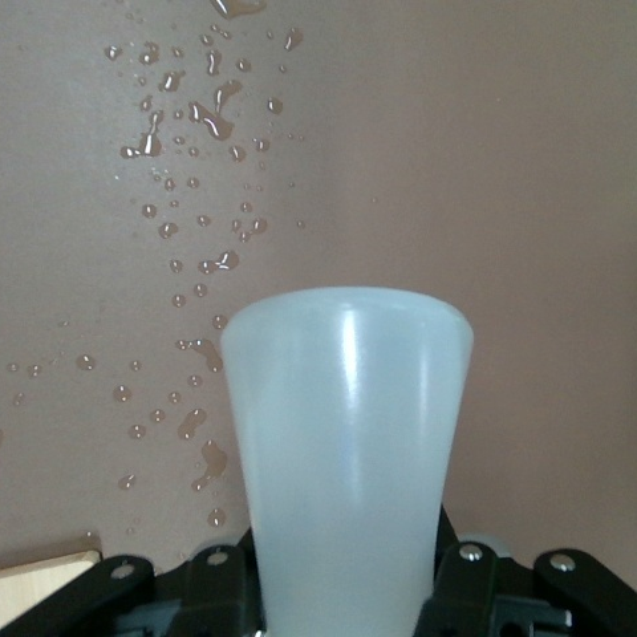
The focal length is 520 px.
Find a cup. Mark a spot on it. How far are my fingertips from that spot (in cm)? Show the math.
Where the fingertips would meet: at (358, 507), depth ≈ 16.4 cm
Cup: at (345, 377), depth ≈ 11.5 cm
Ahead = object depth − fingertip depth = 11.5 − 16.4 = -4.9 cm
Right of the fingertips ≈ 0.1 cm
Down from the fingertips ≈ -4.7 cm
Straight-line distance = √(ahead² + right² + down²) = √((-4.9)² + 0.1² + (-4.7)²) = 6.8 cm
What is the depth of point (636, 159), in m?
0.48
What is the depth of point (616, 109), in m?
0.47
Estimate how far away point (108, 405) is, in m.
0.35
